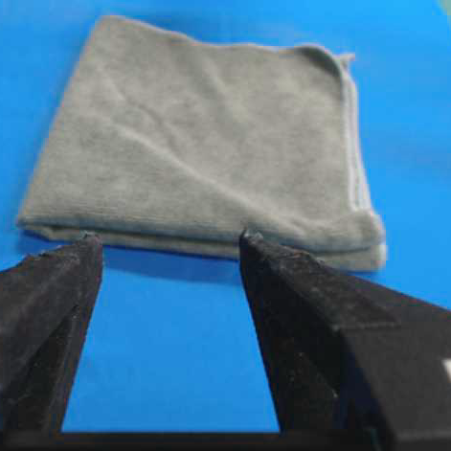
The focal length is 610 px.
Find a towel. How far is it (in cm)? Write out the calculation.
Location: (185, 143)
Edge pixels: (53, 124), (360, 156)
Size in the image = sqrt((360 - 53)**2 + (156 - 124)**2) = 309 px
Real size ~ 22.5 cm
Depth = focal length * real size / size in the image = 610 * 22.5 / 309 = 44.4 cm
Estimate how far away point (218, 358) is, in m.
0.334
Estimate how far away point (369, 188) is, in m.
0.440
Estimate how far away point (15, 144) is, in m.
0.437
